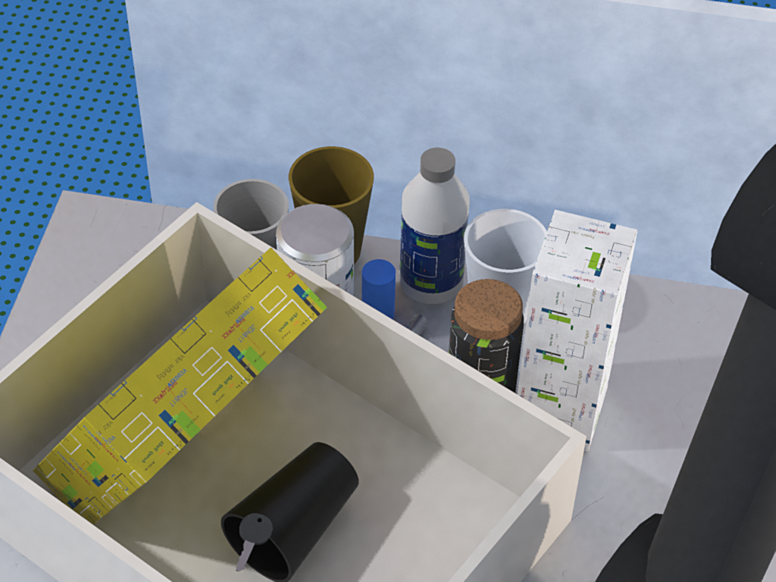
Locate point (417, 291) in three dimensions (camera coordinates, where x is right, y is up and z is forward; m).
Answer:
(0.027, 0.000, 1.525)

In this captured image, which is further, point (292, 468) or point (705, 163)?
point (705, 163)

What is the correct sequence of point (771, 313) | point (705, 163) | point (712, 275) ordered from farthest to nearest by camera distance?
point (712, 275) → point (705, 163) → point (771, 313)

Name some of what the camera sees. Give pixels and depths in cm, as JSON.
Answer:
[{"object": "jar", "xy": [489, 330], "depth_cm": 134.3}]

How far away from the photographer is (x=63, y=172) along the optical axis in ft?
9.225

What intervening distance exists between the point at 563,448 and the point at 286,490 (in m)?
0.219

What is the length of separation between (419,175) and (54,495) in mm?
410

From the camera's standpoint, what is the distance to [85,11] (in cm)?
307.6

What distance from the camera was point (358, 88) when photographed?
1.802 metres

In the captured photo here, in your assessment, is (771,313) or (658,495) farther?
(658,495)

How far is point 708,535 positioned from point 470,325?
0.309 metres

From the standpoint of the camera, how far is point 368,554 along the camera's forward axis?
4.456 feet

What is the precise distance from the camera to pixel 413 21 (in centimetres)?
171.8

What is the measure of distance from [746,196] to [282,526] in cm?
49.7

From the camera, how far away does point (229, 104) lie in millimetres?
1857

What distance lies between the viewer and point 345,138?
186.3cm

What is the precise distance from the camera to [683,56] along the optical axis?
1687mm

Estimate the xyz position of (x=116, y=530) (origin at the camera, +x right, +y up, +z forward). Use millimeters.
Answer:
(-222, -196, 1369)
